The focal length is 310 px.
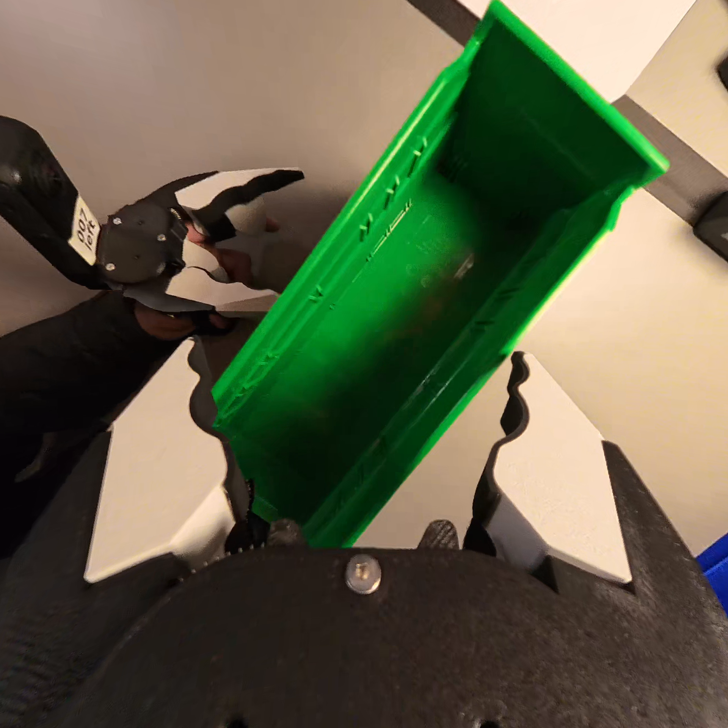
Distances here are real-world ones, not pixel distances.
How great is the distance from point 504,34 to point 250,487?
294mm

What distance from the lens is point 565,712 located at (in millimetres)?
38

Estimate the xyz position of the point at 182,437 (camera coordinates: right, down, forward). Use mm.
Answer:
(-47, 19, 79)

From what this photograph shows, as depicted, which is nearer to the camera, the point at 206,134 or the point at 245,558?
the point at 245,558

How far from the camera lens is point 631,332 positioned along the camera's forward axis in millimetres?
331

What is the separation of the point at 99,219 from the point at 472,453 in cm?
50.8

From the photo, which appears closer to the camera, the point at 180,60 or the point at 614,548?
the point at 614,548

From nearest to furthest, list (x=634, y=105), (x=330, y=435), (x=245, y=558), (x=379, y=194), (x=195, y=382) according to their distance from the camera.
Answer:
(x=245, y=558) → (x=195, y=382) → (x=379, y=194) → (x=330, y=435) → (x=634, y=105)

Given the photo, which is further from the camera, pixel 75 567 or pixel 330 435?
pixel 330 435

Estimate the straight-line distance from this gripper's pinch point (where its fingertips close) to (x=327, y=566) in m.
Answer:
0.113

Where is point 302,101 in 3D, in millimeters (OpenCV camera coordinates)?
(-60, -257, 299)

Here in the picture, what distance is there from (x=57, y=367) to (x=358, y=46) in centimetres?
42.7

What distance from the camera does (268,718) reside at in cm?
3.7

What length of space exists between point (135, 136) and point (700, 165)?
558 mm

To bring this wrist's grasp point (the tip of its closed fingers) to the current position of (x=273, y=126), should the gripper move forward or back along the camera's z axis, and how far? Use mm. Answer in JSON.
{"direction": "forward", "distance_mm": 153}

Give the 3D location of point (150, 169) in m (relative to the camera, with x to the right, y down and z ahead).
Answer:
(-0.226, -0.206, 0.323)

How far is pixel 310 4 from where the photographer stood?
0.918 ft

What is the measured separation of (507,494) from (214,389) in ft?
0.452

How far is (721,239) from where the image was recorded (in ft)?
0.948

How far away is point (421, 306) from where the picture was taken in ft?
0.781

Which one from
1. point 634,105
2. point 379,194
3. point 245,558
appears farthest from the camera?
point 634,105

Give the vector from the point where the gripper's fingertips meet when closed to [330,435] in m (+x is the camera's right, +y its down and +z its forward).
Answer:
(-0.027, 0.075, 0.105)

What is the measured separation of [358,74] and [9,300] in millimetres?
475

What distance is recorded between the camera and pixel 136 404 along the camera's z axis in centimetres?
8.9

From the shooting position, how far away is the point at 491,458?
0.250 feet

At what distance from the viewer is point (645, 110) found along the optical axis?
0.283 metres

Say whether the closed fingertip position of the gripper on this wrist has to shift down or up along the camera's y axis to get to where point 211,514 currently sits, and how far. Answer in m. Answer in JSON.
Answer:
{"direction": "down", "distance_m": 0.046}
